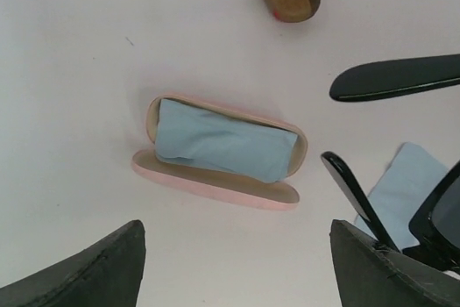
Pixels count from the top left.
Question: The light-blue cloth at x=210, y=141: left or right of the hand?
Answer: left

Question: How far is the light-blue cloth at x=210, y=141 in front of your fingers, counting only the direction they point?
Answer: 19.1 cm

